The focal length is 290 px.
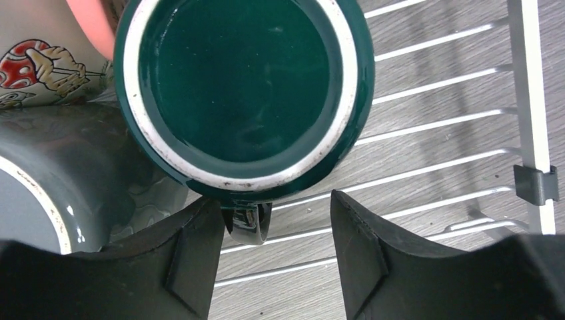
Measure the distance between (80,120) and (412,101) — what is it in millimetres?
202

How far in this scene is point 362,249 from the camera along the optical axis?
0.296 ft

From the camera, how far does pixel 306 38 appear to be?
3.39 inches

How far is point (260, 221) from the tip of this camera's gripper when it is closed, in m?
0.02

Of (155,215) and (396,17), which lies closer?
(155,215)

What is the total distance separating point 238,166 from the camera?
0.304ft

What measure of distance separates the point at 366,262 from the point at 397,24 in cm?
17.4

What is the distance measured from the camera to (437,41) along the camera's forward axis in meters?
0.16

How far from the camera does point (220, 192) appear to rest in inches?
3.70

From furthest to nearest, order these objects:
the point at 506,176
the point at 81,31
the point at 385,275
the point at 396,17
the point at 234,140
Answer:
the point at 506,176 > the point at 396,17 > the point at 81,31 > the point at 234,140 > the point at 385,275

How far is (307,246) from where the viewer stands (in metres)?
0.24

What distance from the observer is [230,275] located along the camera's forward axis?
24.9 centimetres

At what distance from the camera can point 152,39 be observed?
0.09 m

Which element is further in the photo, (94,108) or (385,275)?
(94,108)

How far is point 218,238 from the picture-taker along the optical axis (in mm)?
132

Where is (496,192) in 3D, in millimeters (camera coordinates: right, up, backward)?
(164, -23, -219)

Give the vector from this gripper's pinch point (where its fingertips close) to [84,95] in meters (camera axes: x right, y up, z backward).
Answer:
(-0.102, 0.053, -0.001)

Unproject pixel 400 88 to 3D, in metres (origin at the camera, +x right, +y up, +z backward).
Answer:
(0.084, 0.053, -0.205)

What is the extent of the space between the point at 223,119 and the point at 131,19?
0.127 feet

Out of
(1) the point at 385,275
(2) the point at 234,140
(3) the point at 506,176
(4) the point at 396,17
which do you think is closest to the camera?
(1) the point at 385,275

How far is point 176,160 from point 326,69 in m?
0.05

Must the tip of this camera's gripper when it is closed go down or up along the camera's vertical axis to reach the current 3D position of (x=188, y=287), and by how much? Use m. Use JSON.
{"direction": "down", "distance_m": 0.022}

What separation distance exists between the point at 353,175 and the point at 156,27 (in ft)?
0.56

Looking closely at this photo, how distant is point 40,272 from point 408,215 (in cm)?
23.2

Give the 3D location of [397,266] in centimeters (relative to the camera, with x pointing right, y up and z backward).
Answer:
(2.5, -2.3, -6.3)

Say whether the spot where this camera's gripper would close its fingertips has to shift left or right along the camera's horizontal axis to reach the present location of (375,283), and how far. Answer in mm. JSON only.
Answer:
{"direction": "right", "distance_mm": 28}

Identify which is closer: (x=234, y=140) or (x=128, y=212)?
(x=234, y=140)
